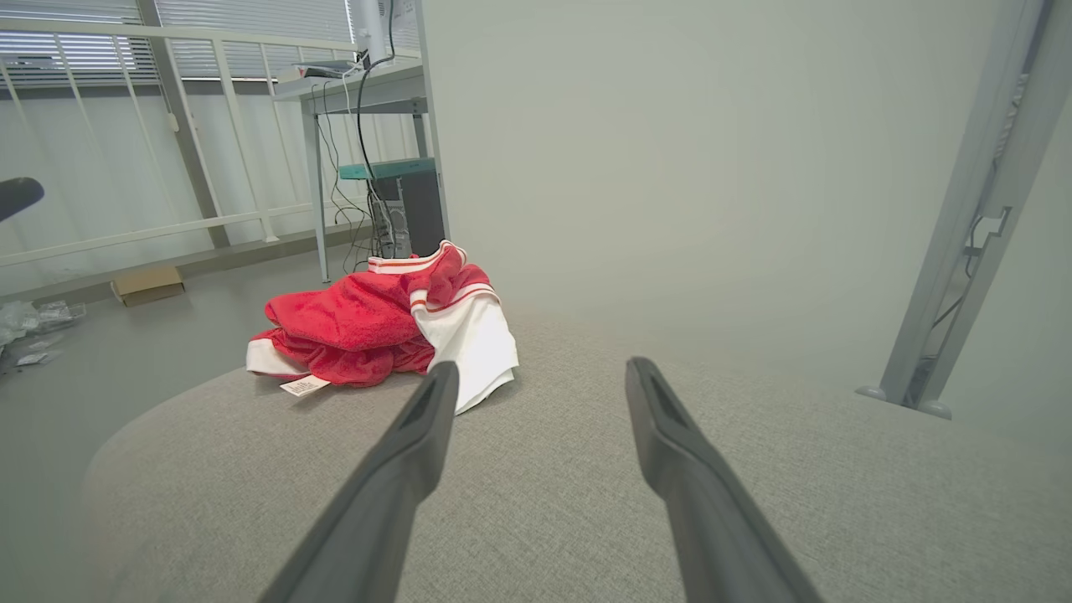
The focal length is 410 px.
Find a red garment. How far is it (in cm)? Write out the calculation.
Location: (347, 333)
Edges: (361, 273), (387, 375)
Apparent size = √((387 - 361)² + (375 - 273)²) = 105 px
True size ≈ 9.5 cm
Distance = focal length · true size / apparent size = 410 · 9.5 / 105 = 37.1 cm
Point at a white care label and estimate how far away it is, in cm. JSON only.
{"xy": [311, 383], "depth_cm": 36.1}
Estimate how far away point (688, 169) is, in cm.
63.8
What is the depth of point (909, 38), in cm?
43.2
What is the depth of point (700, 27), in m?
0.56
